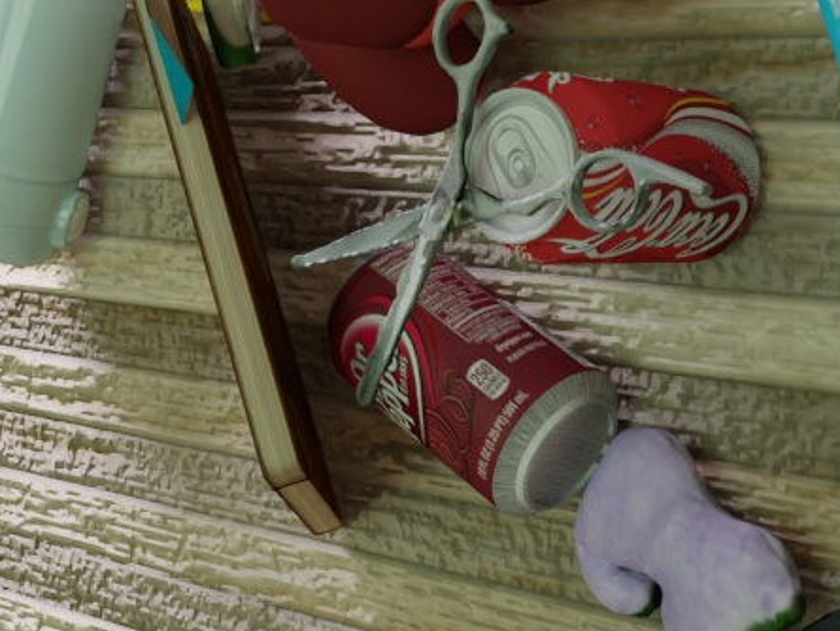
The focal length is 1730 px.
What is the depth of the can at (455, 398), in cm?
66.4
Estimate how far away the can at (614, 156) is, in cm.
60.0
